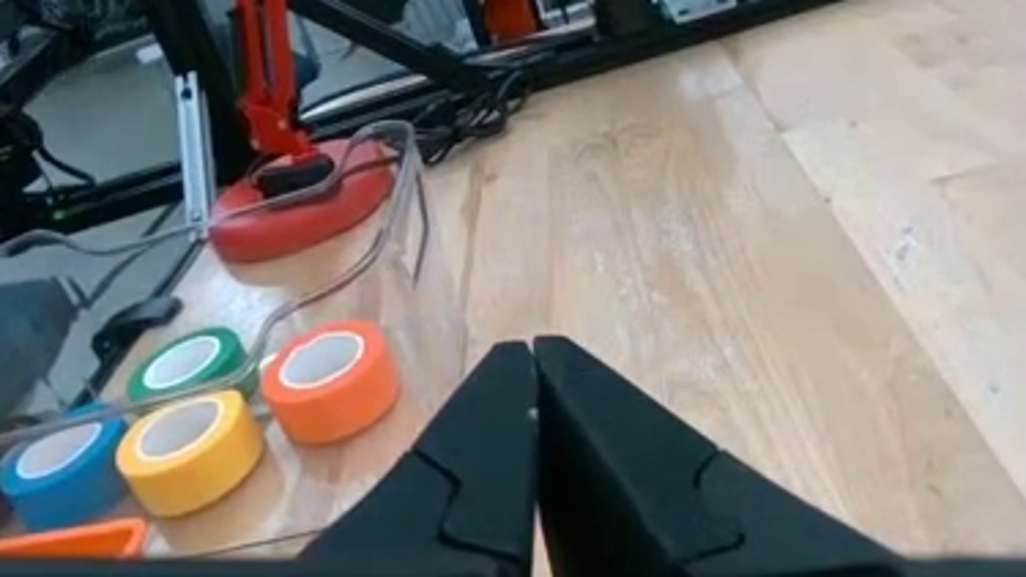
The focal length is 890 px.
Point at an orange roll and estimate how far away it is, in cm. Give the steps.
Pixel: (332, 381)
Edge pixels: (271, 408), (393, 359)
Span in the image = √((393 − 271)² + (408 − 359)²) = 131 px
Real span ≈ 6.1 cm
Distance = focal length × real span / span in the image = 890 × 6.1 / 131 = 41.4 cm
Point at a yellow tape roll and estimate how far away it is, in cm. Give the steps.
Pixel: (192, 447)
Edge pixels: (132, 487), (249, 417)
Span in the image = √((249 − 132)² + (487 − 417)²) = 136 px
Real span ≈ 5.8 cm
Distance = focal length × real span / span in the image = 890 × 5.8 / 136 = 38.0 cm
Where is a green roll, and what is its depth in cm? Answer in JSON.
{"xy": [203, 354], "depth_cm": 46.9}
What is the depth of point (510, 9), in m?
2.875
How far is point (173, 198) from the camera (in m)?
0.829
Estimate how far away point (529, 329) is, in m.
0.428
